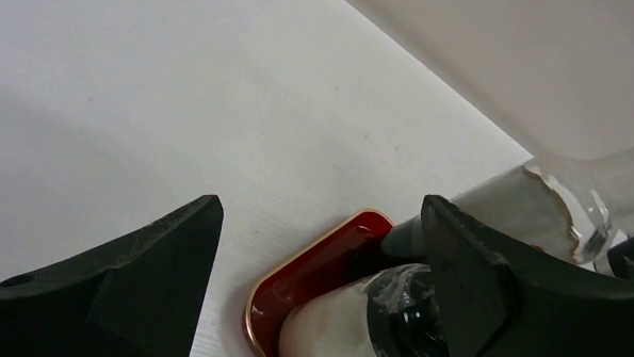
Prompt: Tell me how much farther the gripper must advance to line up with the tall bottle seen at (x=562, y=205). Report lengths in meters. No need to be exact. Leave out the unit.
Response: 0.04

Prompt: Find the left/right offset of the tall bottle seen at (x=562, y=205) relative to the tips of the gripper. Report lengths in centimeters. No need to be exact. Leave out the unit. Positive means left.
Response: -13

